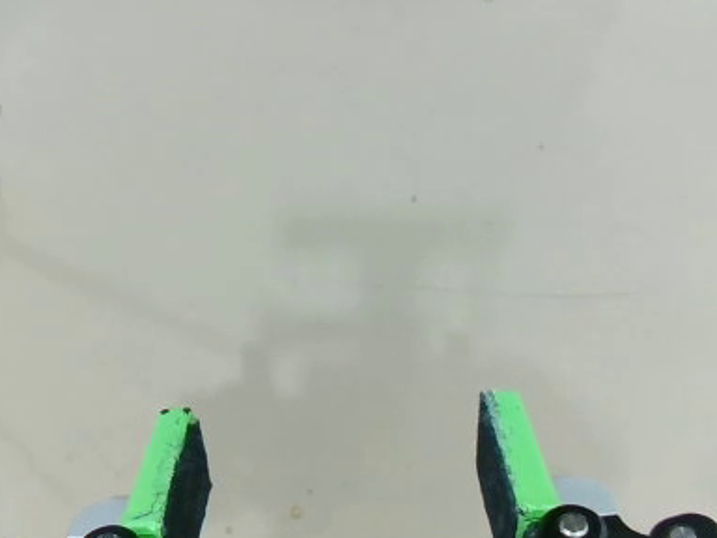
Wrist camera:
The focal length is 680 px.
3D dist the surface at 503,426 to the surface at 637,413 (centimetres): 14.5
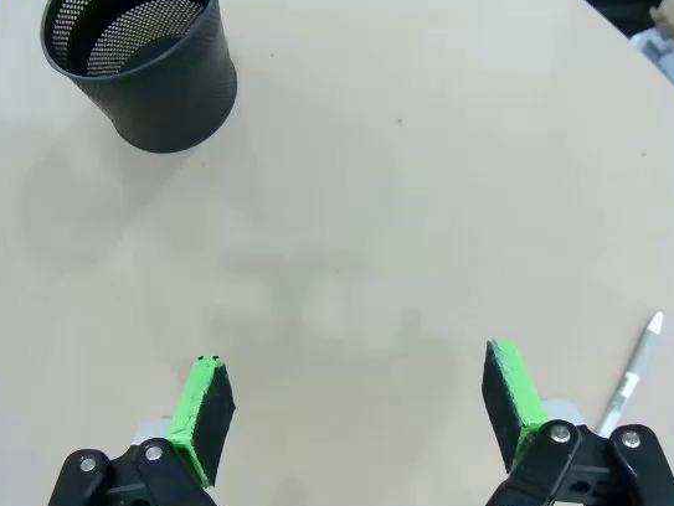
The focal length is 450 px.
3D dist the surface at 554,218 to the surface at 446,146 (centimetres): 8.8
